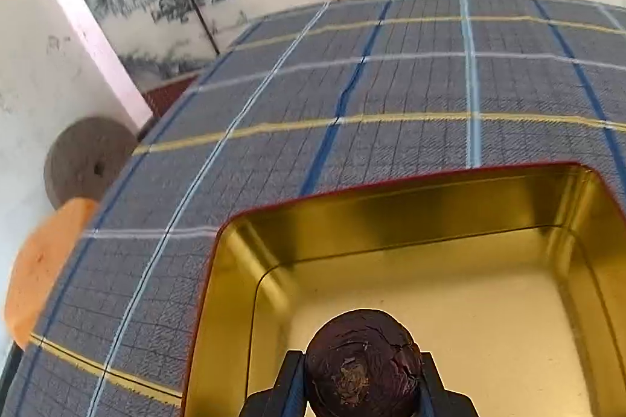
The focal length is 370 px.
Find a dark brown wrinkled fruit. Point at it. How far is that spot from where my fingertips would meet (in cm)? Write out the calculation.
Where the fingertips would meet: pixel (355, 361), depth ≈ 13.1 cm
Dark brown wrinkled fruit: pixel (363, 361), depth ≈ 10.4 cm
Forward = object depth − fingertip depth = 10.4 − 13.1 = -2.7 cm
Right of the fingertips ≈ 0.2 cm
Down from the fingertips ≈ -0.7 cm
Straight-line distance = √(forward² + right² + down²) = √((-2.7)² + 0.2² + (-0.7)²) = 2.8 cm
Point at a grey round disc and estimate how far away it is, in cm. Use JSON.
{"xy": [91, 151], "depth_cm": 114.5}
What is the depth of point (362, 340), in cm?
10.8
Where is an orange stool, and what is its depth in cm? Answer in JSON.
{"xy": [41, 257], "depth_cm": 56.8}
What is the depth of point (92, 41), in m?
1.050
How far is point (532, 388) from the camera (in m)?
0.139
